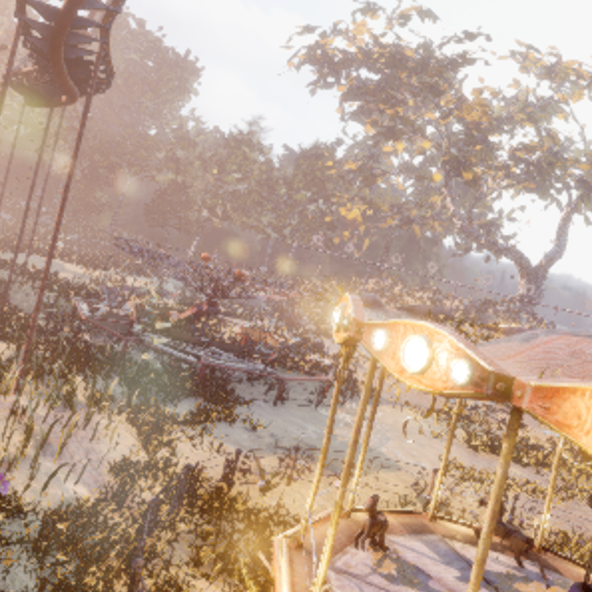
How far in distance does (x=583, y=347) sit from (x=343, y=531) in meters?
5.01

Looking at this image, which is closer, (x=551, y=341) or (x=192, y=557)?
(x=551, y=341)

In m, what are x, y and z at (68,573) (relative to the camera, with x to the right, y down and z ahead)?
(-3.63, 4.29, 10.11)

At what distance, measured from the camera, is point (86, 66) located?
15.9 meters

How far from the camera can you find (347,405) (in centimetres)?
2728

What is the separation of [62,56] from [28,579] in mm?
11409

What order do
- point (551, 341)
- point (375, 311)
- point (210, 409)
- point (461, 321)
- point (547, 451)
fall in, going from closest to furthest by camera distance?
point (551, 341) < point (375, 311) < point (461, 321) < point (210, 409) < point (547, 451)

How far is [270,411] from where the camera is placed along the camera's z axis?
22.8 m

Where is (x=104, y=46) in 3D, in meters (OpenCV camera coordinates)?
(-4.91, -6.39, 15.12)

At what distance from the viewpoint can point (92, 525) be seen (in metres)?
11.6

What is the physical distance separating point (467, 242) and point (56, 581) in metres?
62.5

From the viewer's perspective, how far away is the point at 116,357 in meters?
24.0

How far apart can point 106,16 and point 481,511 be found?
15.5m

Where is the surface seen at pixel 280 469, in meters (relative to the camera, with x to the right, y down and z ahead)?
(-0.58, 4.37, 17.27)

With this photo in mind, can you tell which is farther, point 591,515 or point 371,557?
point 591,515

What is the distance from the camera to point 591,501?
9.22 meters

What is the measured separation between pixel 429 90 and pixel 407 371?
143 ft

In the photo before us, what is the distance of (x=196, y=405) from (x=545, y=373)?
13.7 metres

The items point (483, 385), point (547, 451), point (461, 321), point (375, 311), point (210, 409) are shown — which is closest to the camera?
point (483, 385)

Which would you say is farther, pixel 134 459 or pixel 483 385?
pixel 134 459

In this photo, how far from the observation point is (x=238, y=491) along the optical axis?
1426 centimetres

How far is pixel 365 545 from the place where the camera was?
11022 millimetres

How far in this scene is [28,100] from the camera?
893 inches
